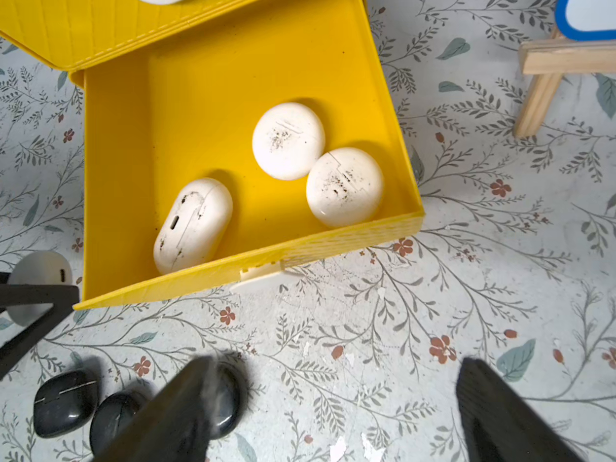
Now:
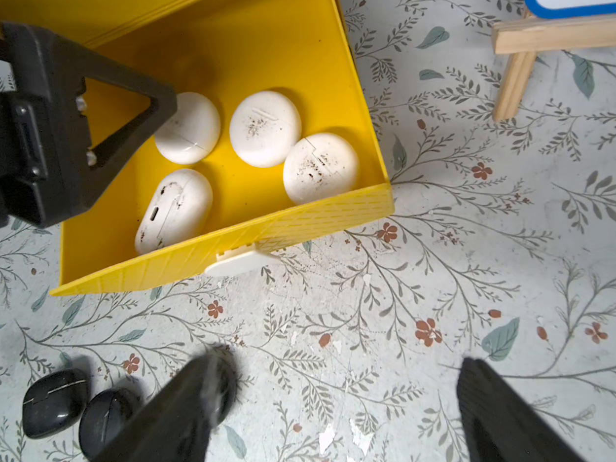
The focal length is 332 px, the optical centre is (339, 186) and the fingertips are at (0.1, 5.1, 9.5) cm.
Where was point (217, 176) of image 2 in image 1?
[238, 186]
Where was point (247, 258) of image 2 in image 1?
[272, 278]
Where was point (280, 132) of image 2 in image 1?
[305, 145]
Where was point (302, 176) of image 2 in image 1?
[326, 192]
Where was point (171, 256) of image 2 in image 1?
[196, 275]
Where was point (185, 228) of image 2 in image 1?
[206, 238]
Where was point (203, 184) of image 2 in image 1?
[225, 195]
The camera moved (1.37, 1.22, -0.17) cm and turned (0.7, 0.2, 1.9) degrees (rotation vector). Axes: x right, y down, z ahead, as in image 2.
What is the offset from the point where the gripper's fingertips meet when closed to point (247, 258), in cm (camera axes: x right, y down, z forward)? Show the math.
Match in image 1: (272, 278)
Lens distortion: small
Without the rotation = (272, 278) rotated by (-0.7, -0.2, -1.9) degrees = (274, 285)
Parallax in x = 274 - 247 = 27 px
Pixels from centre = 274 - 339 = -65 px
Depth = (focal length · move right - pixels from centre · move ahead) / parallax = (332 · 1.37 - (-65) · (-0.17)) / 27 = (454.84 - 11.05) / 27 = 443.79 / 27 = 16.4 cm
Right of the camera ≈ -4.5 cm
Down from the camera ≈ 3.3 cm
From the fingertips = (right, down, depth) - fingertips = (-4.5, 3.3, 16.4) - (0.1, 5.1, 9.5) = (-4.6, -1.8, 6.9) cm
Between the fingers? no
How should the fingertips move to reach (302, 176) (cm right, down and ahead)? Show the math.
Match in image 1: (326, 192)
Lens distortion: small
Without the rotation = (326, 192) rotated by (-0.7, -0.2, -1.9) degrees = (325, 197)
Parallax in x = 325 - 302 = 23 px
Pixels from centre = 325 - 339 = -14 px
Depth = (focal length · move right - pixels from centre · move ahead) / parallax = (332 · 1.37 - (-14) · (-0.17)) / 23 = (454.84 - 2.38) / 23 = 452.46 / 23 = 19.7 cm
Right of the camera = (x - centre x) · depth / focal length = (302 - 339) · 19.7 / 332 = -2.2 cm
Down from the camera = (y - centre y) · depth / focal length = (176 - 186) · 19.7 / 332 = -0.6 cm
From the fingertips = (right, down, depth) - fingertips = (-2.2, -0.6, 19.7) - (0.1, 5.1, 9.5) = (-2.3, -5.7, 10.2) cm
Between the fingers? no
